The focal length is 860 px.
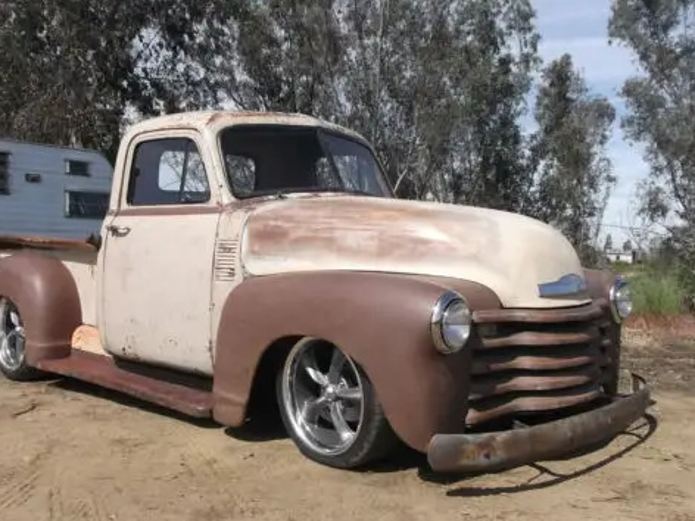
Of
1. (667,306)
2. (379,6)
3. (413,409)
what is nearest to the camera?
(413,409)

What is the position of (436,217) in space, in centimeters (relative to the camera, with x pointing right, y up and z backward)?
(47, 23, -450)

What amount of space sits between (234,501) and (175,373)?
1.66 m

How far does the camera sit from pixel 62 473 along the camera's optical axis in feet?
14.5

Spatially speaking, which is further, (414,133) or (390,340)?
(414,133)

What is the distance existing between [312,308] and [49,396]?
2972 millimetres

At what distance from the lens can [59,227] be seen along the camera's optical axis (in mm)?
13587

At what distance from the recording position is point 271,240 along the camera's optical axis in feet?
15.7

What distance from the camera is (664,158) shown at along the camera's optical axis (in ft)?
82.8

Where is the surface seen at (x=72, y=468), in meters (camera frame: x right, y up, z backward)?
(-1.46, -1.10, -4.50)

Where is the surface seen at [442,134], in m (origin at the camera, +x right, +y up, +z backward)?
(2.34, 3.10, -21.17)

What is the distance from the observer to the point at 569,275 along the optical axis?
15.2 feet

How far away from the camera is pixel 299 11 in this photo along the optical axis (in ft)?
70.5

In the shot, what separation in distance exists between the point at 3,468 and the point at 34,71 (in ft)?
58.7

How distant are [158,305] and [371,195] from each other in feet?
5.26

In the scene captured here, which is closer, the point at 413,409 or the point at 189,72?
the point at 413,409

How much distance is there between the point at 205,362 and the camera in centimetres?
507

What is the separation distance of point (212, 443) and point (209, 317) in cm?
74

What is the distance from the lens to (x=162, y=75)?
2202cm

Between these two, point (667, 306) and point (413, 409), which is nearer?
point (413, 409)

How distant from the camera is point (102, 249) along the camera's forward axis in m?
5.95

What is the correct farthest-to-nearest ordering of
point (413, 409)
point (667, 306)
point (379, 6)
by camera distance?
point (379, 6)
point (667, 306)
point (413, 409)

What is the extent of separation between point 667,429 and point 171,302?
128 inches
